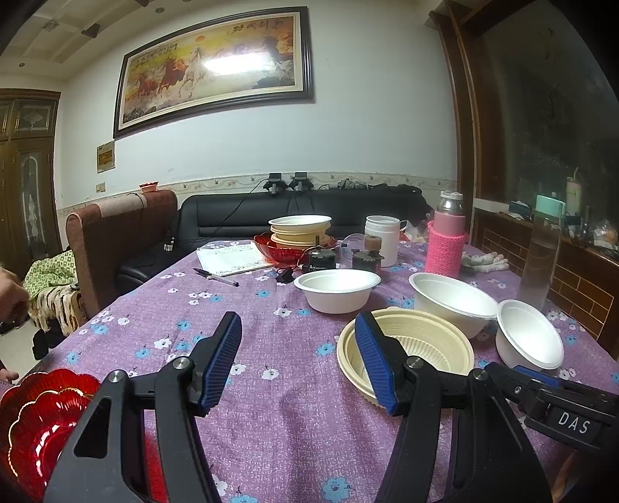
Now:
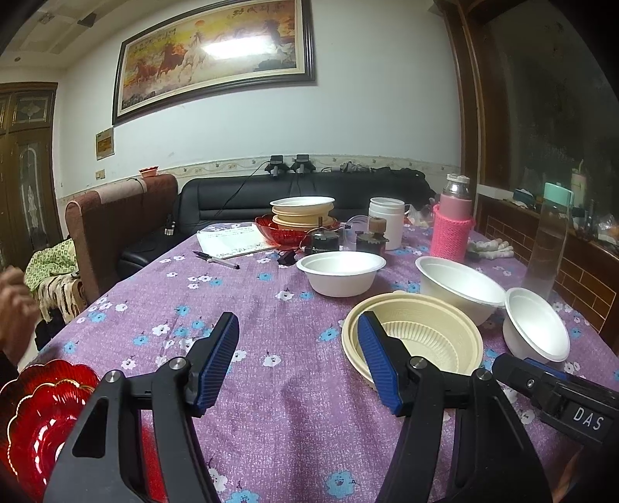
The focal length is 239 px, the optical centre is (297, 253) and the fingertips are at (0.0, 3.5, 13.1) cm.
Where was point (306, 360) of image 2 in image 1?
[303, 373]
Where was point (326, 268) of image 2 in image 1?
[323, 285]
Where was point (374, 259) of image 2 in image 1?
[369, 276]
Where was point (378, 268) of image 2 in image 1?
[373, 285]
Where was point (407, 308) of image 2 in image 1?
[401, 323]
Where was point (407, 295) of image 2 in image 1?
[402, 310]
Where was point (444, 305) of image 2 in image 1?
[437, 319]
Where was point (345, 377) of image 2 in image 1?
[341, 389]
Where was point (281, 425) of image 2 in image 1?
[279, 434]
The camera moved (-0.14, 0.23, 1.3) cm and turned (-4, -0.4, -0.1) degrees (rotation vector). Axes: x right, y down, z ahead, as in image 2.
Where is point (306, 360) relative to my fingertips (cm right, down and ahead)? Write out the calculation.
Same point in image 1: (303, 373)
Lens distortion: small
Corrected for the turn = (303, 373) rotated by (4, 0.4, 0.1) degrees = (304, 353)
Disparity in y = 353 − 360 = -7 px, too small to triangulate
Depth ≈ 23.2 cm
Right of the camera ≈ 1.0 cm
Down from the camera ≈ 11.2 cm
From the fingertips = (right, down, depth) − fingertips = (1.0, 11.2, 23.2) − (0.0, 3.5, 13.1) = (1.0, 7.7, 10.1) cm
Is that point where the fingertips would close? no
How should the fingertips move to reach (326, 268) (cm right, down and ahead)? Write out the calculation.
Same point in image 1: (323, 285)
Lens distortion: small
Corrected for the turn = (323, 285) rotated by (4, 0.4, 0.1) degrees = (324, 268)
Disparity in x = 324 − 326 = -2 px, too small to triangulate
Depth ≈ 39.6 cm
Right of the camera = (x − centre x) × depth / focal length = (326 − 297) × 39.6 / 239 = 4.8 cm
Down from the camera = (y − centre y) × depth / focal length = (268 − 253) × 39.6 / 239 = 2.5 cm
From the fingertips = (right, down, depth) − fingertips = (4.8, 2.5, 39.6) − (0.0, 3.5, 13.1) = (4.8, -1.0, 26.5) cm
Is that point where the fingertips would close? no
